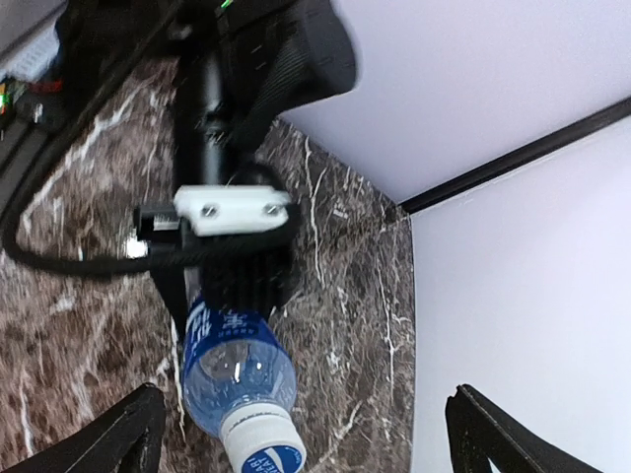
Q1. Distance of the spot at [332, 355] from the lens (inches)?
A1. 19.5 in

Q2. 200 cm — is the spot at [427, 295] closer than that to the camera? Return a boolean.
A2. true

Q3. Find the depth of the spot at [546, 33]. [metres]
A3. 0.407 m

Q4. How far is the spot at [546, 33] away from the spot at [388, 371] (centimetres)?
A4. 67.9 cm

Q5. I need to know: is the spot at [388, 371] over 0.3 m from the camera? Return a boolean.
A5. true

